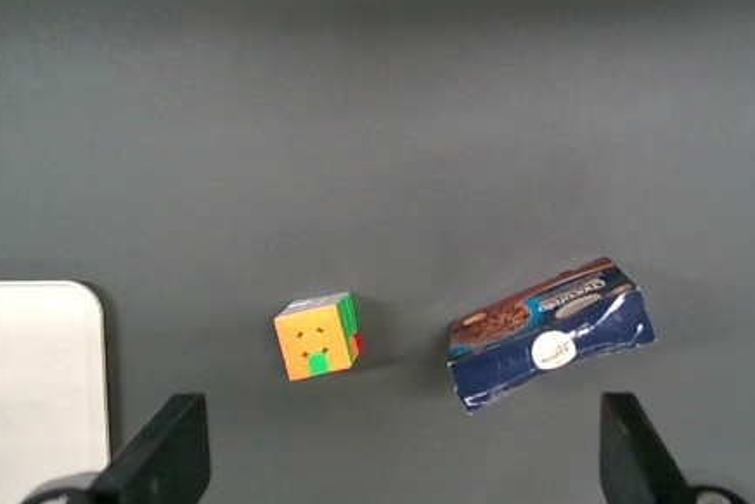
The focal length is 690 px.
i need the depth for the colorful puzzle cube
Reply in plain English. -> In camera coordinates, the colorful puzzle cube has a depth of 55.9cm.
